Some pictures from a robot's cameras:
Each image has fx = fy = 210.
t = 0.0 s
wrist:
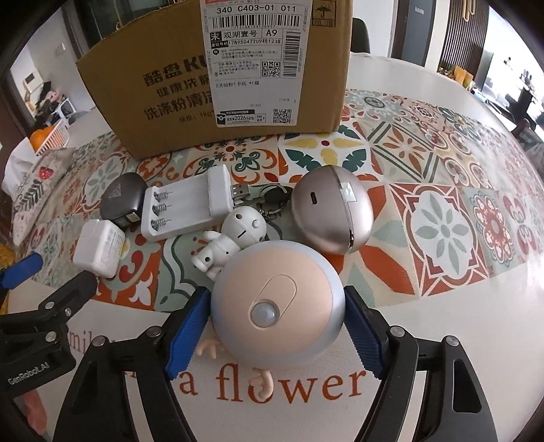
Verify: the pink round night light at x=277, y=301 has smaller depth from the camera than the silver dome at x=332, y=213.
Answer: Yes
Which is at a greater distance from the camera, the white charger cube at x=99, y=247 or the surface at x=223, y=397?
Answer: It would be the white charger cube at x=99, y=247.
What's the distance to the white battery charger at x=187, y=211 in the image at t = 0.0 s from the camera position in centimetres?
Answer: It's about 15.3cm away.
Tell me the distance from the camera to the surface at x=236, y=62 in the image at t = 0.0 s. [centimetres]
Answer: It's about 12.2cm away.
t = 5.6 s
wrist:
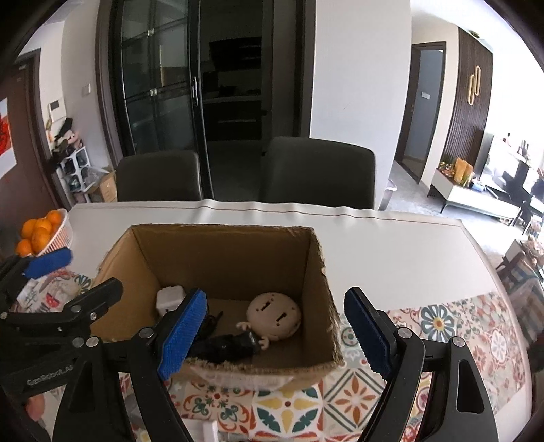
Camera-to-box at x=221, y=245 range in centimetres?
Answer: It's about 24.2cm away.
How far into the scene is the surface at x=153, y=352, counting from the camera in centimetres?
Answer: Depth: 6.3cm.
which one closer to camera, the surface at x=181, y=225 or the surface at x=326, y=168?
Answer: The surface at x=181, y=225.
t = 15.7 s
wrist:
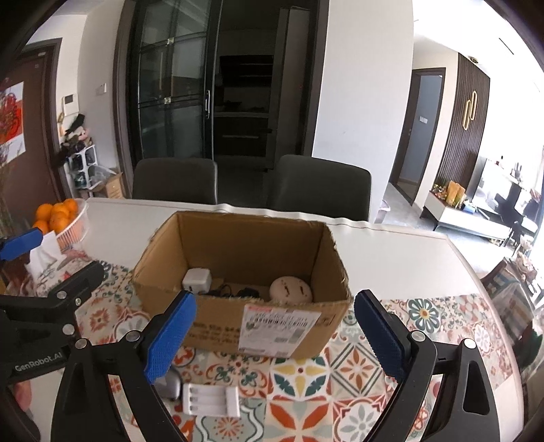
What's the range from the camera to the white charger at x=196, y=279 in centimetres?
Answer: The depth is 33.3cm.
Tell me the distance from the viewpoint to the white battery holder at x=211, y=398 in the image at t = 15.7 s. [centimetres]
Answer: Roughly 21.1cm from the viewpoint.
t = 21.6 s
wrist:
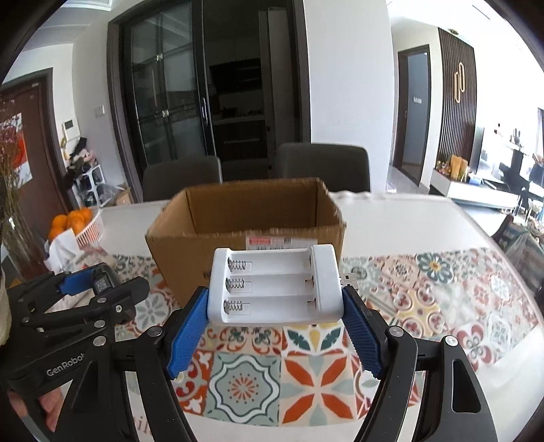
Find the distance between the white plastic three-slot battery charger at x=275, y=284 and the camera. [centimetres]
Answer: I'd say 12.2cm.
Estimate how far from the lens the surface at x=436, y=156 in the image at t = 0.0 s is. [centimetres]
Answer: It's about 17.5cm away.
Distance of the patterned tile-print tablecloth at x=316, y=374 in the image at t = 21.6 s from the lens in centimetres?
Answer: I'd estimate 22.4cm.
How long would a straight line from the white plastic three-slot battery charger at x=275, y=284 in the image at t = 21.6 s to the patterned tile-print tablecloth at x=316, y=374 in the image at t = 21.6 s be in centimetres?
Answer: I get 19.0cm.
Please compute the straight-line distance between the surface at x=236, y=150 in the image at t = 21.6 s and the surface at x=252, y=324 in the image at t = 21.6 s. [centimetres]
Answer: approx 353.2cm
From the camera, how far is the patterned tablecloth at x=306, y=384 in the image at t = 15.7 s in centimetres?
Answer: It's roughly 24.6cm from the lens.
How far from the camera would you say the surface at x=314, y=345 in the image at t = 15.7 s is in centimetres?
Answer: Roughly 24.4cm.
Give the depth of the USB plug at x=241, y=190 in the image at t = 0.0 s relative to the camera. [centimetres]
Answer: Roughly 16.0cm from the viewpoint.
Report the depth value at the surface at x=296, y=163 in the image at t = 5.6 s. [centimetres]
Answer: 65.8cm from the camera.
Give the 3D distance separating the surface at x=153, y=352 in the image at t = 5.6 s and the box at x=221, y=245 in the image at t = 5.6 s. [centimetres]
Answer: 18.3cm or so.
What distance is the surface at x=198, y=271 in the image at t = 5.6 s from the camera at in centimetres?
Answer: The camera is 27.5cm from the surface at x=198, y=271 in the image at t = 5.6 s.
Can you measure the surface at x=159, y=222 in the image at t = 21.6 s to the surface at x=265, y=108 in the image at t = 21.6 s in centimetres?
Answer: Looks like 150.6cm.
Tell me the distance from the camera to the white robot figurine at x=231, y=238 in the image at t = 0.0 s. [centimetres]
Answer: Its depth is about 12.3cm.
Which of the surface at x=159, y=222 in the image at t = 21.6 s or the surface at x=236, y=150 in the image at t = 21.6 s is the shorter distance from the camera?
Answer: The nearer one is the surface at x=159, y=222 in the image at t = 21.6 s.
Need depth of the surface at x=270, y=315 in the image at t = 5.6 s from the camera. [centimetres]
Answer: The surface at x=270, y=315 in the image at t = 5.6 s sits about 25.5cm away.
